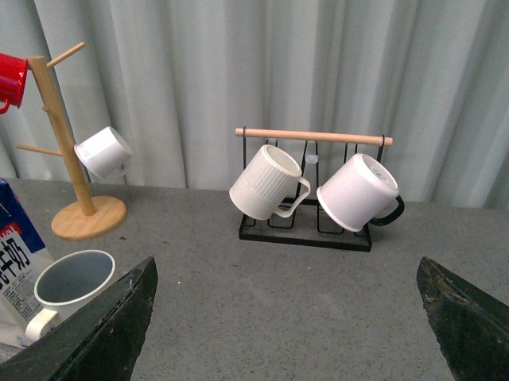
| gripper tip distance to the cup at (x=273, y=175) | 36.7 cm |
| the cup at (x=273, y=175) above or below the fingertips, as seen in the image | above |
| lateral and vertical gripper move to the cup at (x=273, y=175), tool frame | right: 1.7 cm, down: 13.8 cm |
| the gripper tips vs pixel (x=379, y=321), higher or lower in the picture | higher |
